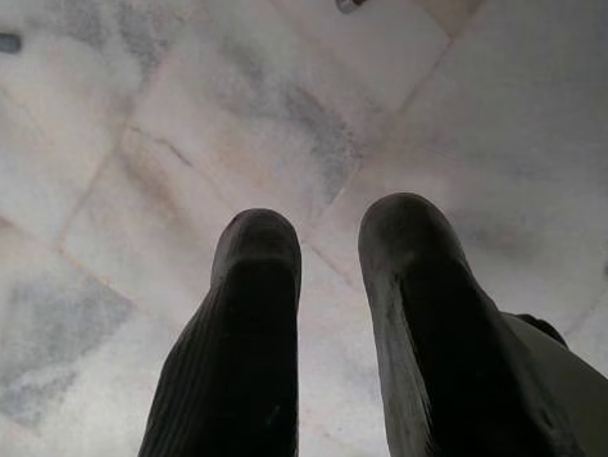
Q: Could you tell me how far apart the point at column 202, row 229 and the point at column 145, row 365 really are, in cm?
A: 20.6 cm
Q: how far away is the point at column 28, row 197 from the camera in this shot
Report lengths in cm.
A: 71.3 cm
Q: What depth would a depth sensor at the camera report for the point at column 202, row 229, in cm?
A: 68.5 cm
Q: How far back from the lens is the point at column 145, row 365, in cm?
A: 71.9 cm
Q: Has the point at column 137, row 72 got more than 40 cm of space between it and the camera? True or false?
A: true
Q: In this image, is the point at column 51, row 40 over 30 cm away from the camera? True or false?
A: true
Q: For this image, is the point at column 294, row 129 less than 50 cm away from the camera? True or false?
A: false
